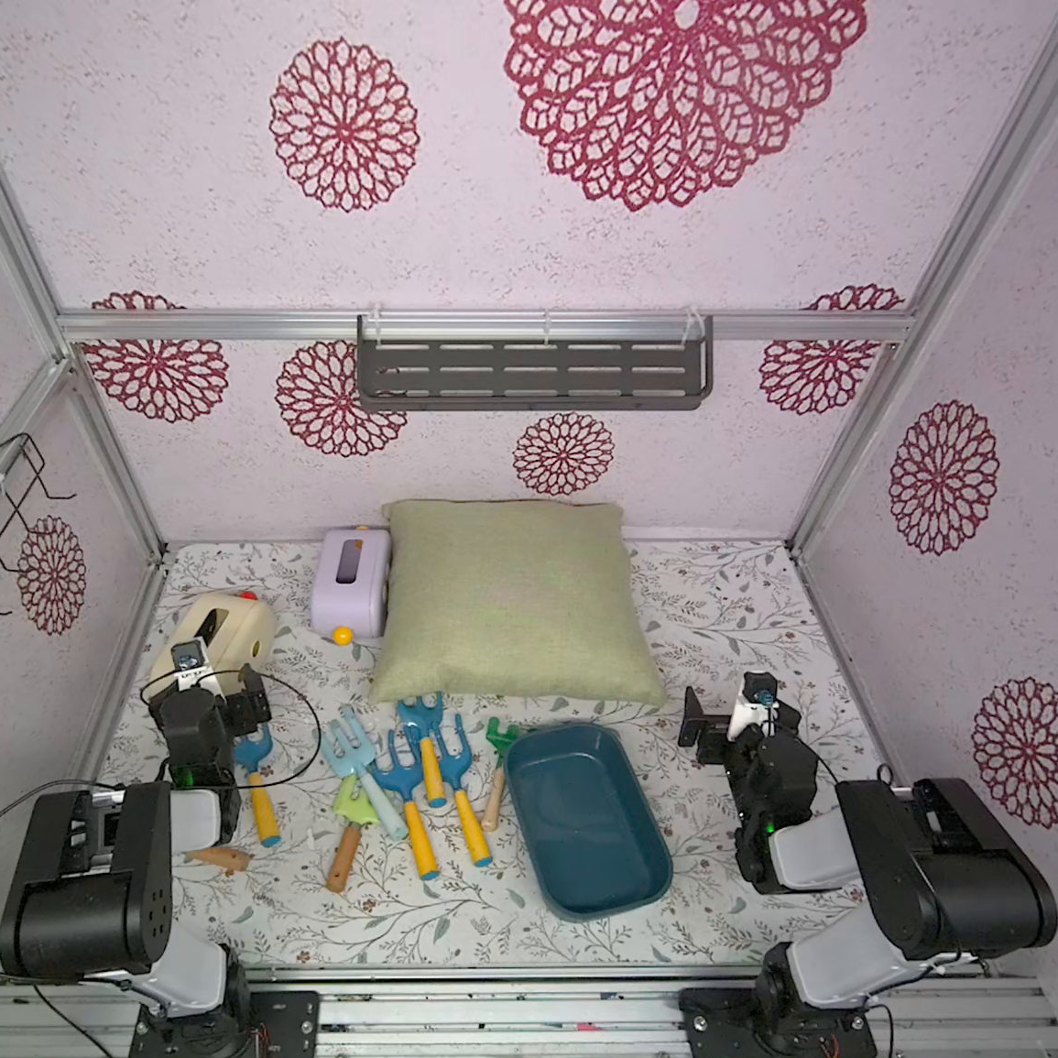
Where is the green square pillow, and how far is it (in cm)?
(505, 597), 98.2 cm
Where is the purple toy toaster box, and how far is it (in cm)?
(350, 600), 104.8 cm
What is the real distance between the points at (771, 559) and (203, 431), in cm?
100.6
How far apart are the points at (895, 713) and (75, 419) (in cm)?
132.4
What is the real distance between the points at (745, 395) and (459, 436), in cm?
45.5
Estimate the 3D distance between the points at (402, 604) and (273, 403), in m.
0.37
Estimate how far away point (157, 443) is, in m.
1.11
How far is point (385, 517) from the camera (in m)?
1.22
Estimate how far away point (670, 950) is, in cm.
81.0
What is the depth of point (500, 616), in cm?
96.8
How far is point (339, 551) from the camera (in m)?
1.09
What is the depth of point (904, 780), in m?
1.00
